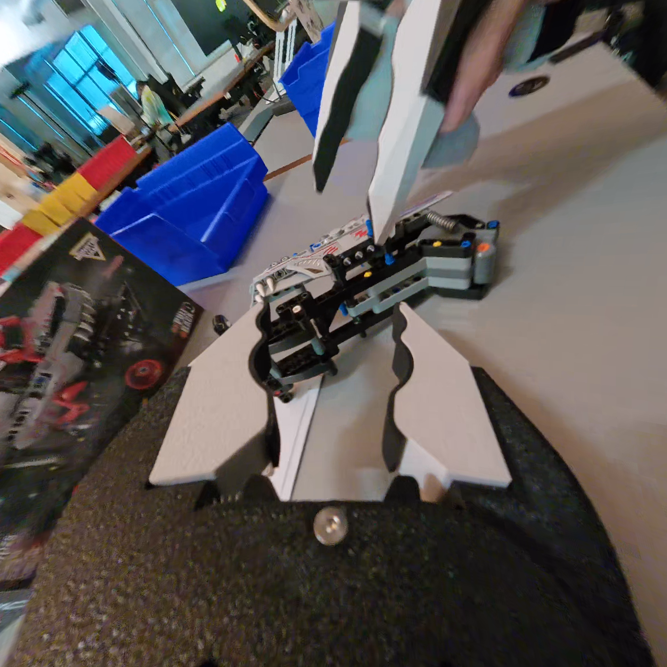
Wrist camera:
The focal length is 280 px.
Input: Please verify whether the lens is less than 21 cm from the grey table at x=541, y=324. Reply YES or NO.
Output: YES
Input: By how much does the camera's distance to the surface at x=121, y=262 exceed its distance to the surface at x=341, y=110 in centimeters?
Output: approx. 8.9 cm
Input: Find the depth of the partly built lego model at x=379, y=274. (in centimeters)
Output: approx. 17.3 cm
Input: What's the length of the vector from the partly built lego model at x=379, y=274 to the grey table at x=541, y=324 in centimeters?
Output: approx. 9.6 cm
